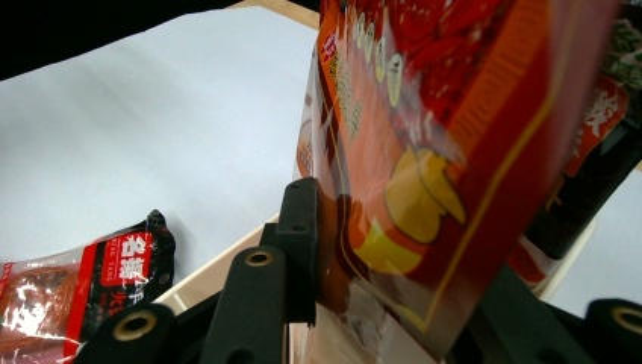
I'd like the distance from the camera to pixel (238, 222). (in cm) 28.4 cm.
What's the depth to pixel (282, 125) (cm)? 36.5 cm.
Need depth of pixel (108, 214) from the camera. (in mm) 293 mm.
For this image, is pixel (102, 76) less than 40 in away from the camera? Yes.
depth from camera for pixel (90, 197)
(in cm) 30.5 cm.
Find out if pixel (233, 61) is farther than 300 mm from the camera Yes.
